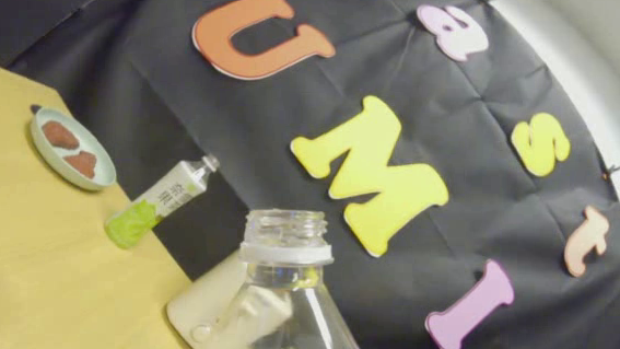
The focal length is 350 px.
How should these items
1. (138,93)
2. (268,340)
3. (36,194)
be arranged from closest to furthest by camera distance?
1. (268,340)
2. (36,194)
3. (138,93)

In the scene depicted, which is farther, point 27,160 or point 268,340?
point 27,160

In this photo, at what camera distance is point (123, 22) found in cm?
74.0

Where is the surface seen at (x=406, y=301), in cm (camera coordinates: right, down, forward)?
(23.2, 32.7, 75.2)

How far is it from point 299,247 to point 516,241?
90.8cm

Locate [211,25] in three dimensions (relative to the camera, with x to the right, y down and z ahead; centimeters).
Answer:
(-22.7, -44.9, 79.2)

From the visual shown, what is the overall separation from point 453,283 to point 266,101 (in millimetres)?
660

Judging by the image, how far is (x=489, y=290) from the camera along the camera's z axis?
0.780 meters

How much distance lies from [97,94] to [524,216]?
3.682ft

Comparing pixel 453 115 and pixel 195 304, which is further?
pixel 453 115

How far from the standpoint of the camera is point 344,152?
79.3 centimetres

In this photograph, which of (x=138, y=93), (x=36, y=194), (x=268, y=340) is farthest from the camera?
(x=138, y=93)

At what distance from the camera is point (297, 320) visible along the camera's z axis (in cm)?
9.9

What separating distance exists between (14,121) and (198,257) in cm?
51.0

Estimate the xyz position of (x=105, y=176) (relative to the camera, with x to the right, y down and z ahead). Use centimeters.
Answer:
(-37.8, -1.7, 58.5)

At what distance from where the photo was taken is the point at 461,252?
0.797m

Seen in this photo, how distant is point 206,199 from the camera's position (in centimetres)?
73.1

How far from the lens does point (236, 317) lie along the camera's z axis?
101 mm

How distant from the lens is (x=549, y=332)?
79.9 centimetres

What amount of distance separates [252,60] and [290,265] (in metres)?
0.791

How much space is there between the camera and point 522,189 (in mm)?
831

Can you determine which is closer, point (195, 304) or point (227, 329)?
point (227, 329)

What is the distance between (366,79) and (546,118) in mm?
562
